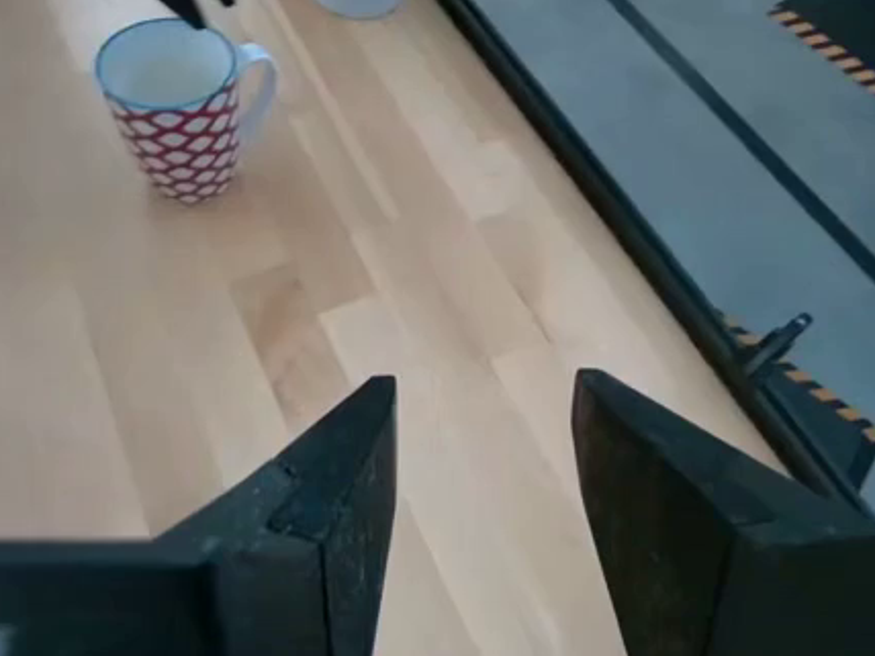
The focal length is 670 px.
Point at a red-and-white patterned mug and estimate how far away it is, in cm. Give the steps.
Position in the image: (170, 66)
Endpoints: (100, 83), (254, 134)
Size in the image = sqrt((254 - 100)^2 + (134 - 83)^2) = 162 px
Actual size ≈ 10.6 cm
Depth = focal length * actual size / size in the image = 670 * 10.6 / 162 = 43.8 cm
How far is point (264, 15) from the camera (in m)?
0.60
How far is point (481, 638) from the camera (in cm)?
36.4
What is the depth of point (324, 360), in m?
0.44
